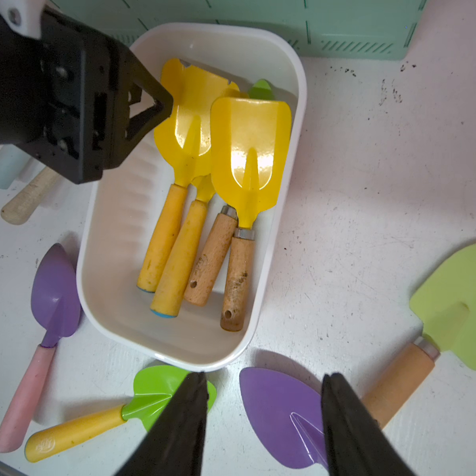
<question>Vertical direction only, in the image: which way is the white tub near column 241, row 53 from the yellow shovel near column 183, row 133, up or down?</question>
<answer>up</answer>
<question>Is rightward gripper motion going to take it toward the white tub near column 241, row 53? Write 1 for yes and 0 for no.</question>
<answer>0</answer>
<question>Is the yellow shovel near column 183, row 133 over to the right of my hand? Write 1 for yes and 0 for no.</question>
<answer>0</answer>
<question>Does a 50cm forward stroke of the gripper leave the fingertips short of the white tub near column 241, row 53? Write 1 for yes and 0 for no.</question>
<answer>0</answer>
